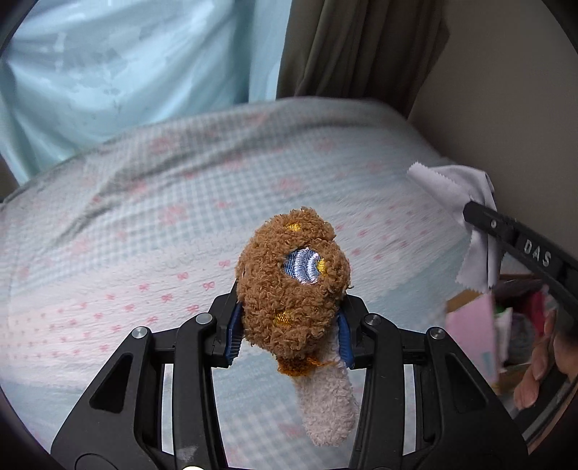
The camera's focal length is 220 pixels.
Prompt: Tell me if the spot at <326, 114> is beyond 0.3 meters from the camera.
Response: yes

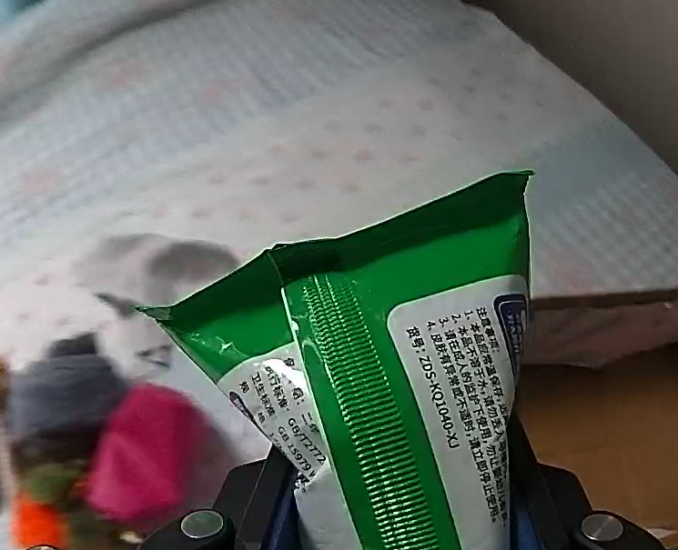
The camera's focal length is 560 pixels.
Prompt: Tell me if the spot at <328, 477> is beyond 0.055 meters from the camera.
Response: yes

